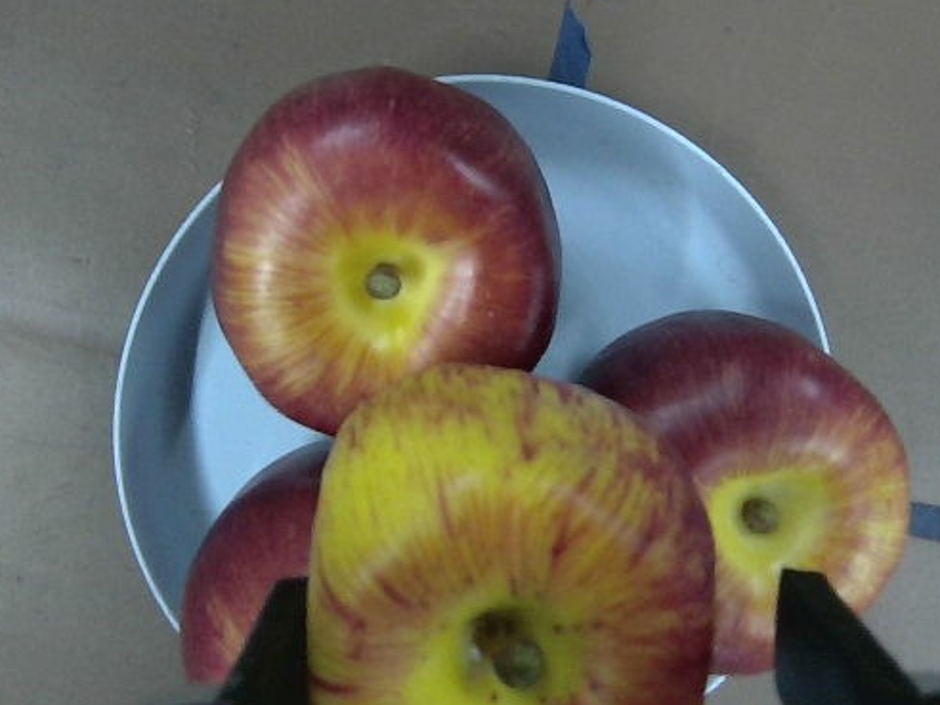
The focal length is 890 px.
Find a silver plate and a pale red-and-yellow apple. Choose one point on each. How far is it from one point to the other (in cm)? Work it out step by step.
Silver plate: at (663, 237), depth ≈ 23.5 cm
Pale red-and-yellow apple: at (511, 587), depth ≈ 11.8 cm
Difference across the image ≈ 7.0 cm
Depth difference = 23.5 − 11.8 = 11.7 cm
Straight-line distance = √(difference across the image² + depth difference²) = √(7.0² + 11.7²) = 13.6 cm
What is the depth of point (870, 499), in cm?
17.7
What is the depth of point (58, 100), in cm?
22.8
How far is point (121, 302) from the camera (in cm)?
23.4
